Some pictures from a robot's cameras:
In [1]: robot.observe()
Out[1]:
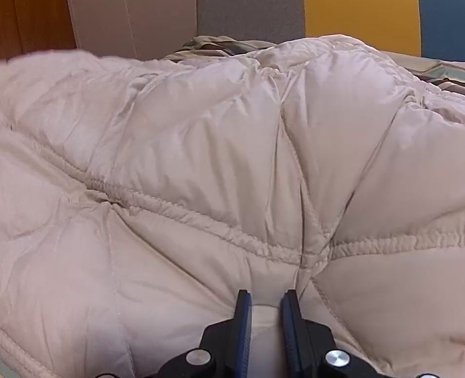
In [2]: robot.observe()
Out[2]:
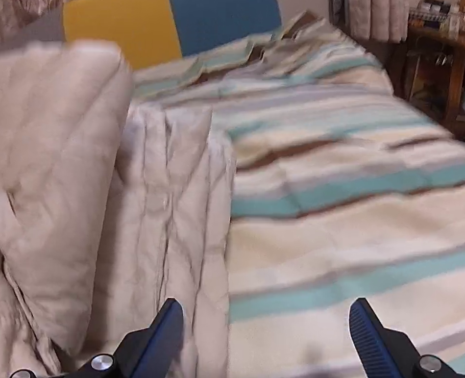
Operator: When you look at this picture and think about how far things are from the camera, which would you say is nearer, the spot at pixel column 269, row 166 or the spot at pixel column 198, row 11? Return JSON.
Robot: {"estimate": "spot at pixel column 269, row 166"}
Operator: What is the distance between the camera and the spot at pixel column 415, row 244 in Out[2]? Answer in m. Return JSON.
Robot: {"estimate_m": 0.21}
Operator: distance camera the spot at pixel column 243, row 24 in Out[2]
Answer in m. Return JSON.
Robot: {"estimate_m": 0.97}
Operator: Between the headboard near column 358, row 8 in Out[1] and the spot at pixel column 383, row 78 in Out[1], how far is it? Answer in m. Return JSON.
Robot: {"estimate_m": 0.86}
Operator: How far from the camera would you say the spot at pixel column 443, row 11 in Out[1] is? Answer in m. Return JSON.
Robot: {"estimate_m": 0.69}
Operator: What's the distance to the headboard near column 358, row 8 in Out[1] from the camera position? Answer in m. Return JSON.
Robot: {"estimate_m": 0.78}
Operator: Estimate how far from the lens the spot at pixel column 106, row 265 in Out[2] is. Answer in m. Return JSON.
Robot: {"estimate_m": 0.15}
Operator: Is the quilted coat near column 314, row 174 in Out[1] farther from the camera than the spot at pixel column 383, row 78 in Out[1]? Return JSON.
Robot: {"estimate": false}
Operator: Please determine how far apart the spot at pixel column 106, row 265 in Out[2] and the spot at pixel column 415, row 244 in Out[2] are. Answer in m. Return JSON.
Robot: {"estimate_m": 0.23}
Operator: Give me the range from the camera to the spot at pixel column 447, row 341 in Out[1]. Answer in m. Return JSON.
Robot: {"estimate_m": 0.07}
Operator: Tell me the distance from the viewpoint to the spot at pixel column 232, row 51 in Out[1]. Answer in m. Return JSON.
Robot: {"estimate_m": 0.88}
